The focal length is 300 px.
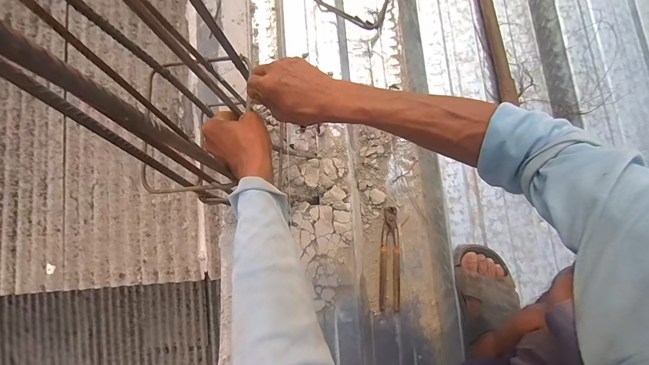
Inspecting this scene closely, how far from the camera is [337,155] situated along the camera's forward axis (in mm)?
662

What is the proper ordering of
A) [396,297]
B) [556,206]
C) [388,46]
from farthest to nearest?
1. [388,46]
2. [396,297]
3. [556,206]

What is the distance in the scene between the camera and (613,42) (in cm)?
69.2

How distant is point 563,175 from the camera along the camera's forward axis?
0.881 ft

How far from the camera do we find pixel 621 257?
198 mm

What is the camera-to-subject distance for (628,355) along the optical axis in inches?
6.83

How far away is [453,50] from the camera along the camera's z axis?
713mm

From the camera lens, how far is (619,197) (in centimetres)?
22.9

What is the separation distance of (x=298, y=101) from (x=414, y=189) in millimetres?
439

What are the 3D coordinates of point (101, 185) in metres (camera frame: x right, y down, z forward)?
(-1.085, 0.013, 1.450)

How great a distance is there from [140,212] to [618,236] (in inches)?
64.76

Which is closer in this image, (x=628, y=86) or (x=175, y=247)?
(x=628, y=86)

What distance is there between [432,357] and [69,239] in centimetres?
168.0

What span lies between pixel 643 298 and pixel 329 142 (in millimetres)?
550

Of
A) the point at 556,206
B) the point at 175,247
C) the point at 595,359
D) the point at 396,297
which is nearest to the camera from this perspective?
the point at 595,359

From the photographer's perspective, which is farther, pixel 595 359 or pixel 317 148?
pixel 317 148

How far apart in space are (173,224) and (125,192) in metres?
0.295

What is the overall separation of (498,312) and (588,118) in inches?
18.89

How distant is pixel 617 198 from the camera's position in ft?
0.748

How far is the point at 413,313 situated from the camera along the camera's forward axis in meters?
0.659

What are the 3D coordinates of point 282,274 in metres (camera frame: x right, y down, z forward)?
(-0.041, 0.091, 0.294)

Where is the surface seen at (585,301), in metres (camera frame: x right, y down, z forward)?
(0.176, 0.080, 0.202)

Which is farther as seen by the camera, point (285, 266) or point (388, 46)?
point (388, 46)
